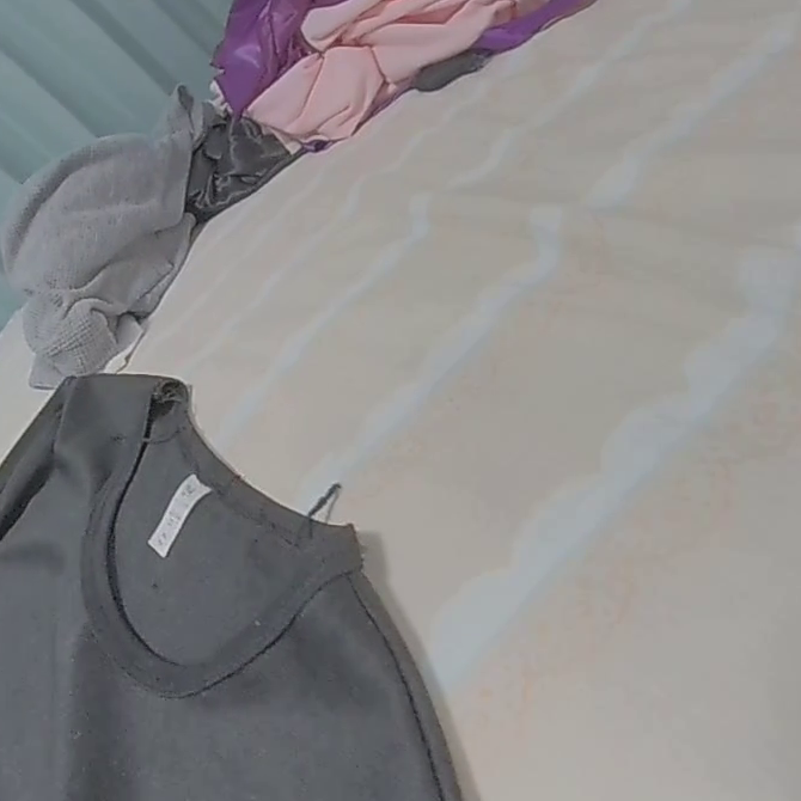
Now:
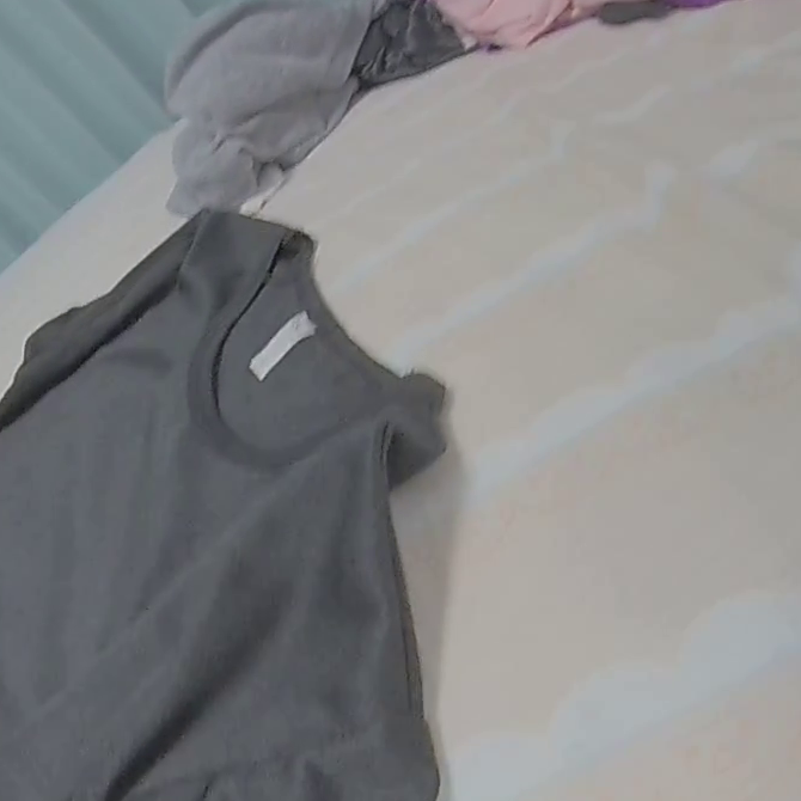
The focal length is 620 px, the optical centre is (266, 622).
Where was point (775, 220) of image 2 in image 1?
[697, 230]
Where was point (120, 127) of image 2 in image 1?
out of view
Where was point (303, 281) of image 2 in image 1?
[185, 435]
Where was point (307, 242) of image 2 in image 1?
[180, 389]
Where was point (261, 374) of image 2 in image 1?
[163, 552]
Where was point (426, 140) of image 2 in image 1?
[278, 253]
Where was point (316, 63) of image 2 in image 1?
[148, 205]
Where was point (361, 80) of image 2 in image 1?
[197, 213]
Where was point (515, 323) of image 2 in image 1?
[443, 428]
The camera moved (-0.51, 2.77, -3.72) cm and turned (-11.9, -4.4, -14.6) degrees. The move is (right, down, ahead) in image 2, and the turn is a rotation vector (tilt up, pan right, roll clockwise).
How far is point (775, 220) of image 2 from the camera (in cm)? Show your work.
In image 1: (697, 230)
Lens distortion: too large to triangulate
Depth ≈ 13.3 cm
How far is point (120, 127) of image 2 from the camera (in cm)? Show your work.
In image 1: out of view, so can't triangulate
Depth ≈ 126.0 cm
